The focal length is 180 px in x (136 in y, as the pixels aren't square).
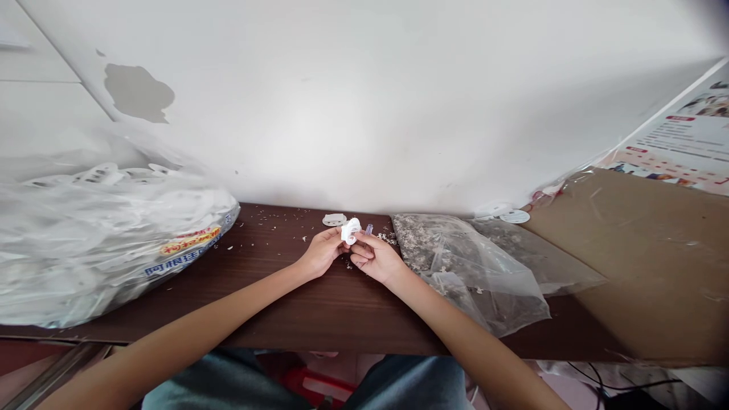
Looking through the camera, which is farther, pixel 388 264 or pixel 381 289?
pixel 381 289

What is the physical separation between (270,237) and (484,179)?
0.605 metres

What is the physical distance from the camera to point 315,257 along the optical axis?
338mm

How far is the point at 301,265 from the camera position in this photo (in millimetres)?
323

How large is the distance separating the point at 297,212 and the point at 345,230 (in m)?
0.281

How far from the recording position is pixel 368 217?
1.910 feet

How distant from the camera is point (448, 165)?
0.458m

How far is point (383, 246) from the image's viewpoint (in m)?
0.354

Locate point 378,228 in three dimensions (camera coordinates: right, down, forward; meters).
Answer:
(0.062, 0.086, 0.536)

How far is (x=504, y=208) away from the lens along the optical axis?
0.564m

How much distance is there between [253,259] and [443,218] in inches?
19.87

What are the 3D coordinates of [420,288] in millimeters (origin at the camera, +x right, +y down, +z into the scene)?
(109, 189, 314)

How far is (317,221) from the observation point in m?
0.532

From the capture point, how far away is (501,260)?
1.189 feet

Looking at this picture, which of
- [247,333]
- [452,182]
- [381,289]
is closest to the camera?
[247,333]

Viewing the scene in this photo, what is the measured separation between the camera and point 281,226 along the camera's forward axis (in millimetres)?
499

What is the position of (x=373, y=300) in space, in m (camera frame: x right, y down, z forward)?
(0.030, 0.237, 0.345)

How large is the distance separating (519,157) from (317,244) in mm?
561

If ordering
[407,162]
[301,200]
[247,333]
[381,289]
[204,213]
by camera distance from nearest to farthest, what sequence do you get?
[247,333]
[204,213]
[381,289]
[407,162]
[301,200]

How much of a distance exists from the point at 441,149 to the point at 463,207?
276 millimetres

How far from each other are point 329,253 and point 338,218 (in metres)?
0.199

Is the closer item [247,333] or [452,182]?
[247,333]

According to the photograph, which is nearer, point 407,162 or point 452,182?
point 407,162
